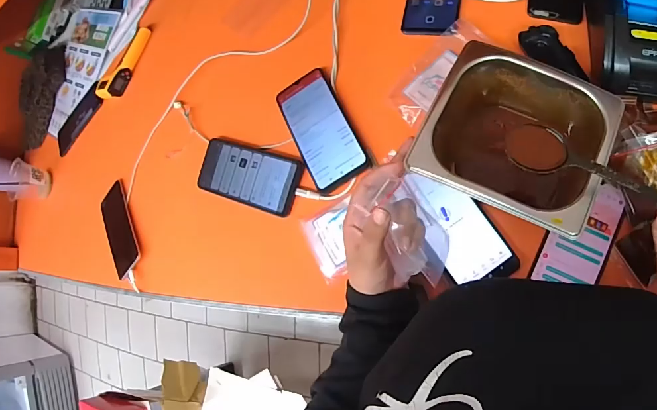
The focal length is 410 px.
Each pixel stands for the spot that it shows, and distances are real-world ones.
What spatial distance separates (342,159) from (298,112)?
0.097m

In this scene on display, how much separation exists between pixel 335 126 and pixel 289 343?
1.040 metres

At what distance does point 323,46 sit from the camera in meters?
0.534

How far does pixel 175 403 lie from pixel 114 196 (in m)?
0.537

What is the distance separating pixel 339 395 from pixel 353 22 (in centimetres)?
46.8

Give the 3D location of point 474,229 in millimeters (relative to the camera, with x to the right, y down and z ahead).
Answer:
(161, 26, 432)

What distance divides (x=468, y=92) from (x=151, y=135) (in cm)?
50.5

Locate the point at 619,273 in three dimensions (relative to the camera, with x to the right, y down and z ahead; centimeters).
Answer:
(32.0, 7.3, 36.4)

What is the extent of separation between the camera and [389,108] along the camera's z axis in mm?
491

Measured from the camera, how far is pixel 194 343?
1498 millimetres

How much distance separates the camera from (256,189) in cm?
53.4

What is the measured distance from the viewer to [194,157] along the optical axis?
0.581 metres

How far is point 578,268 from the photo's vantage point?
37.3 cm

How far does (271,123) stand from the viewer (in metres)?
0.541

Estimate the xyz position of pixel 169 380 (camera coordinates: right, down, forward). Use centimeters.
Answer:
(-42.9, 40.7, 90.4)

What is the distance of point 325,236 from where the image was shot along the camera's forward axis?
47.3 cm

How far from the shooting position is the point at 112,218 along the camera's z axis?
63.8 cm

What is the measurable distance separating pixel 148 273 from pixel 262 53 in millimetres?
359
